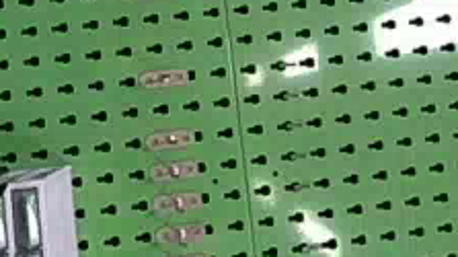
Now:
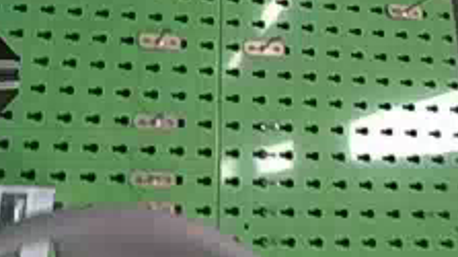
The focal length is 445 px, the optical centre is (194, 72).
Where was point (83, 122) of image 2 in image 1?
[86, 91]
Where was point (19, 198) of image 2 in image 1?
[30, 192]
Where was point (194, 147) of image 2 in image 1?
[209, 98]
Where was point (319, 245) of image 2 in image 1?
[355, 181]
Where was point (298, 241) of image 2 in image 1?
[332, 181]
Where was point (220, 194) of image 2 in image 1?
[244, 144]
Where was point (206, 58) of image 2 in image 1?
out of view
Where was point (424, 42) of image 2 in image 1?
out of view
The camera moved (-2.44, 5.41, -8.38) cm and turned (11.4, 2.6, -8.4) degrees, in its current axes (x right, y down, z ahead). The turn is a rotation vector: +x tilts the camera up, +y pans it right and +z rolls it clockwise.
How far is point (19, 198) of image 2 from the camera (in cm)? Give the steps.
In image 1: (30, 192)
Lens distortion: small
Corrected for the turn = (30, 192) rotated by (-11.4, -2.6, 8.4) degrees = (-31, 267)
Parallax in y = 267 - 198 = 69 px
Pixels from centre = 267 - 72 = 195 px
Depth = (focal length * move down - pixels from centre * move ahead) / parallax = (445 * 5.41 - 195 * (-8.38)) / 69 = (2407.45 - (-1634.1)) / 69 = 4041.55 / 69 = 58.6 cm
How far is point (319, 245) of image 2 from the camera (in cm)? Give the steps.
In image 1: (355, 181)
Lens distortion: small
Corrected for the turn = (355, 181) rotated by (-11.4, -2.6, 8.4) degrees = (319, 301)
Parallax in y = 301 - 245 = 56 px
Pixels from centre = 301 - 72 = 229 px
Depth = (focal length * move down - pixels from centre * move ahead) / parallax = (445 * 5.41 - 229 * (-8.38)) / 56 = (2407.45 - (-1919.02)) / 56 = 4326.47 / 56 = 77.3 cm
